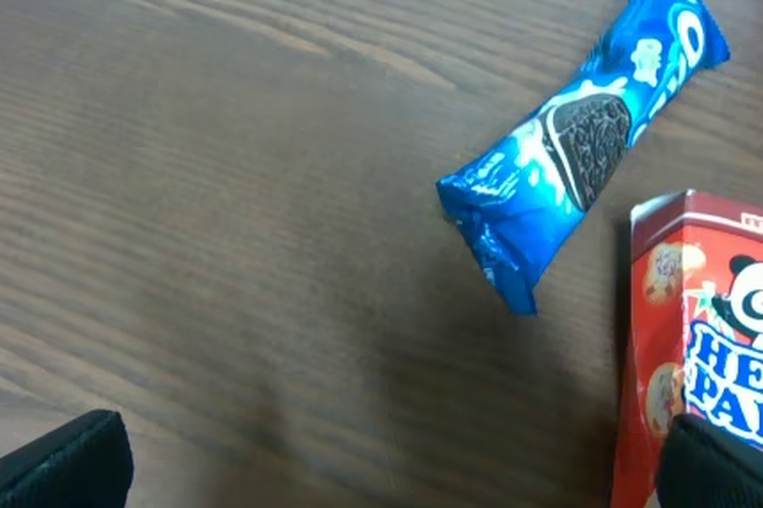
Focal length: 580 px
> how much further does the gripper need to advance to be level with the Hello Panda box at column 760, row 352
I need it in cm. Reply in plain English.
The approach depth from the fingertips to the Hello Panda box is about 6 cm.
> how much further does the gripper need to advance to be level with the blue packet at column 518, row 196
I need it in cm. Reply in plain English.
The approach depth from the fingertips to the blue packet is about 10 cm.
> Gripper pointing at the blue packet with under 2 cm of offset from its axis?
No
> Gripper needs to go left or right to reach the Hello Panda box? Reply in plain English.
Relative to my fingers, the Hello Panda box is on my right.
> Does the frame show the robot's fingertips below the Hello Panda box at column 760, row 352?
Yes.
